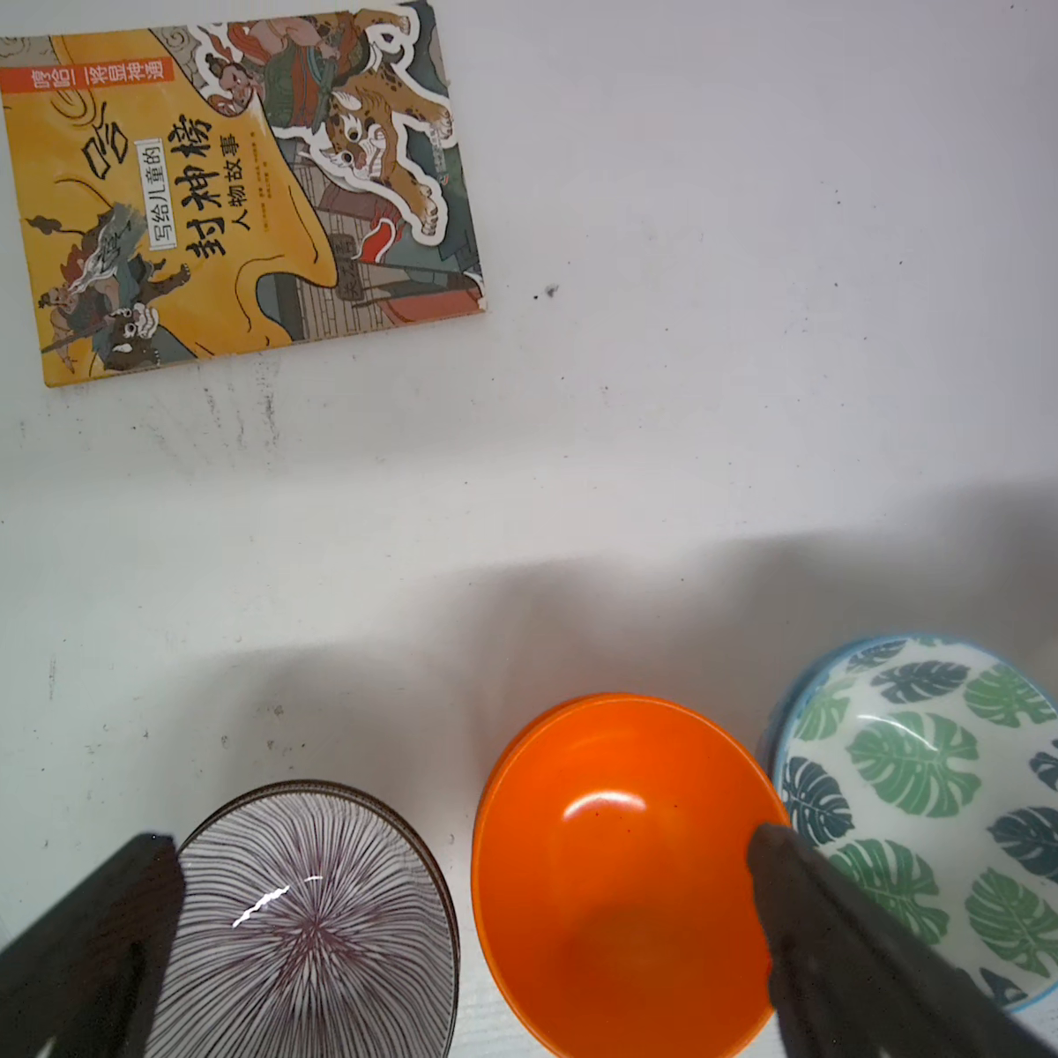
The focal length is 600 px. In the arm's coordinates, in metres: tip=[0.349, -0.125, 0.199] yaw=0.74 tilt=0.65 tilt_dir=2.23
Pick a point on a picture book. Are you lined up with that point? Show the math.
Picture book: at (243, 204)
Going straight down, the gripper lands at: (441, 712)
Gap right in the image ≈ -0.105 m
Gap up in the image ≈ 0.244 m
Image right, in the arm's axes = (cos(yaw), sin(yaw)) = (cos(0.74), sin(0.74)) = (0.738, 0.674)
Image up, in the arm's axes = (-sin(yaw), cos(yaw)) = (-0.674, 0.738)
Move = gap right * image right + gap up * image up = -0.105 * (0.738, 0.674) + 0.244 * (-0.674, 0.738) = (-0.242, 0.109) m
Goal = tip + move = (0.349, -0.125) + (-0.242, 0.109) = (0.107, -0.016) m
Length of the move = sqrt((-0.242)^2 + 0.109^2) = 0.265 m
Lined up (within 0.02 m)? 0.265 >= 0.02, so no
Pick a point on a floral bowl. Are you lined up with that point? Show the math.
Floral bowl: at (920, 755)
Going straight down, the gripper lands at: (441, 712)
Gap right in the image ≈ 0.207 m
Gap up in the image ≈ -0.015 m
Image right, in the arm's axes = (cos(yaw), sin(yaw)) = (cos(0.74), sin(0.74)) = (0.738, 0.674)
Image up, in the arm's axes = (-sin(yaw), cos(yaw)) = (-0.674, 0.738)
Move = gap right * image right + gap up * image up = 0.207 * (0.738, 0.674) + (-0.015) * (-0.674, 0.738) = (0.163, 0.128) m
Goal = tip + move = (0.349, -0.125) + (0.163, 0.128) = (0.512, 0.003) m
Length of the move = sqrt(0.163^2 + 0.128^2) = 0.207 m
Lined up (within 0.02 m)? 0.207 >= 0.02, so no
